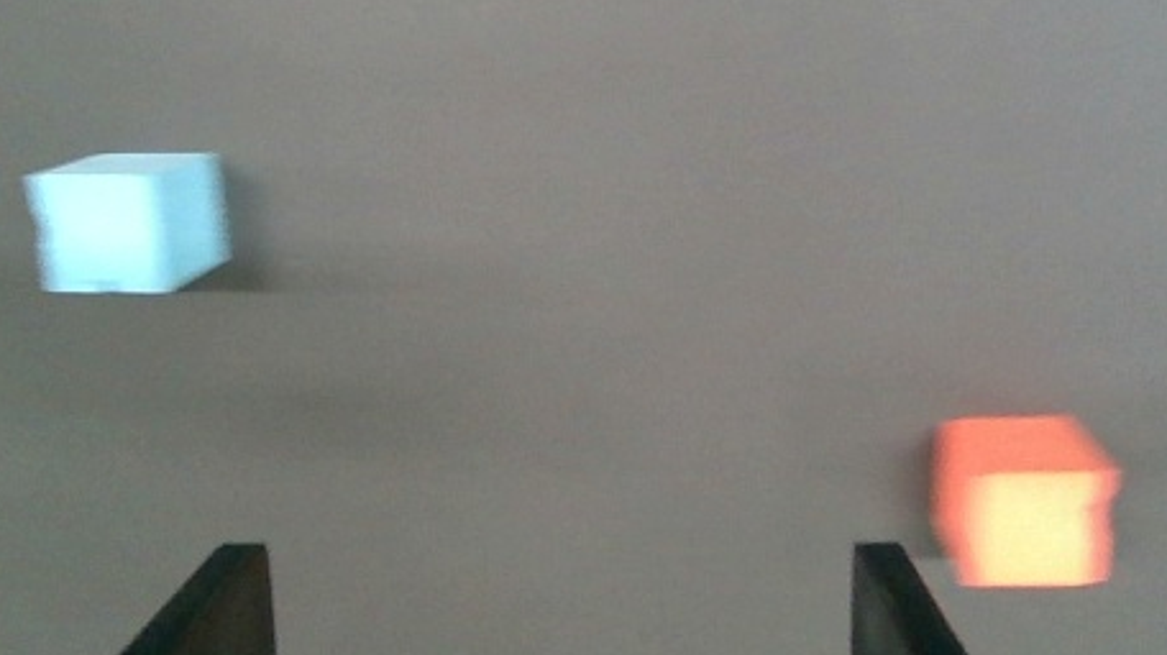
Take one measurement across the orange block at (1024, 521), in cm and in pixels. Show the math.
Actual size ≈ 8.8 cm
Edges: (1024, 415), (1024, 587)
Size in the image = 587 − 415 = 172 px
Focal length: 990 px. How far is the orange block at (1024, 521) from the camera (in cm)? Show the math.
Depth = focal length × actual size / size in the image = 990 × 8.8 / 172 = 50.7 cm
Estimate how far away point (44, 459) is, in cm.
58.0
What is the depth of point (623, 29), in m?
0.49
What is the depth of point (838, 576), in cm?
56.6
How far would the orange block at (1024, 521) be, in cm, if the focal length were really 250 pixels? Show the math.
Depth = focal length × actual size / size in the image = 250 × 8.8 / 172 = 12.8 cm
